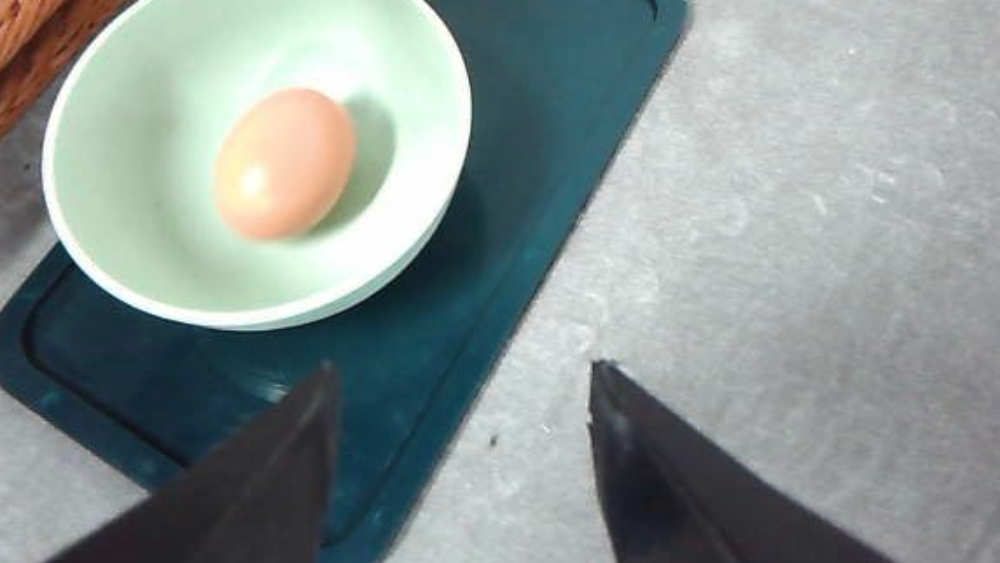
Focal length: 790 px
- Can I get the width of the egg?
- 0.045 m
- Depth estimate for the bowl, please.
- 0.267 m
